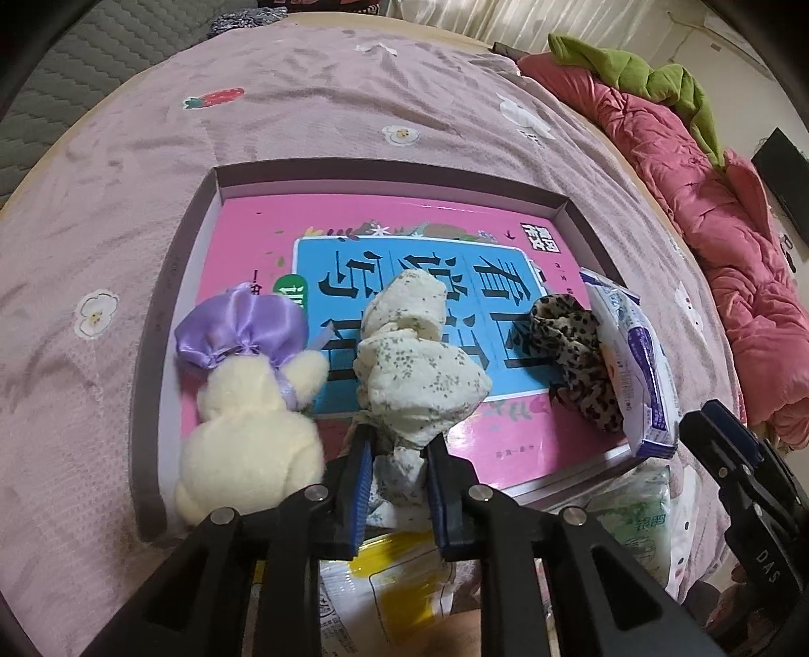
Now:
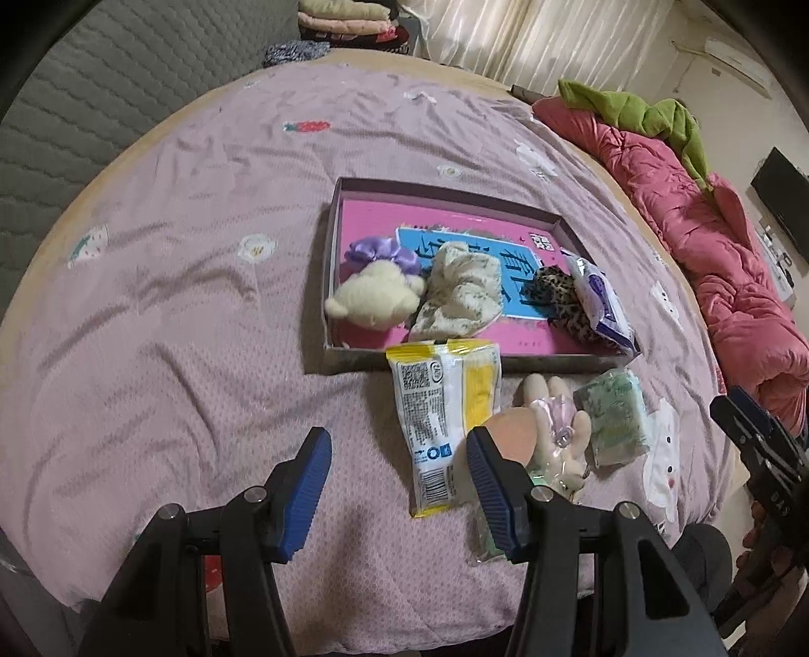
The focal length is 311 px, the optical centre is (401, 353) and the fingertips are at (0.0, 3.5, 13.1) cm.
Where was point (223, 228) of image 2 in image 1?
[68, 283]
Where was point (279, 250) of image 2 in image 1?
[120, 314]
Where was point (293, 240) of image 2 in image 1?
[139, 290]
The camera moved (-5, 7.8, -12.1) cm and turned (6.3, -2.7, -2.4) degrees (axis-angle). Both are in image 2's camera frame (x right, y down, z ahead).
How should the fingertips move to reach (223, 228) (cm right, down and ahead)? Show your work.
Match in image 1: (68, 283)
Lens distortion: too large to triangulate
Depth by eye ≈ 25.0 cm
Right of the camera ≈ -17.3 cm
Down from the camera ≈ -12.3 cm
Offset = (right, down, depth) - fingertips = (-17.3, -12.3, 25.0) - (0.0, 3.5, 13.1) = (-17.3, -15.8, 11.9) cm
Would the fingertips close on that exact spot? no
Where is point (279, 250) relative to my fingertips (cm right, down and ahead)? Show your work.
Match in image 1: (120, 314)
Lens distortion: too large to triangulate
Depth by eye ≈ 25.9 cm
Right of the camera ≈ -11.1 cm
Down from the camera ≈ -9.4 cm
Offset = (right, down, depth) - fingertips = (-11.1, -9.4, 25.9) - (0.0, 3.5, 13.1) = (-11.1, -12.9, 12.8) cm
Would the fingertips close on that exact spot? no
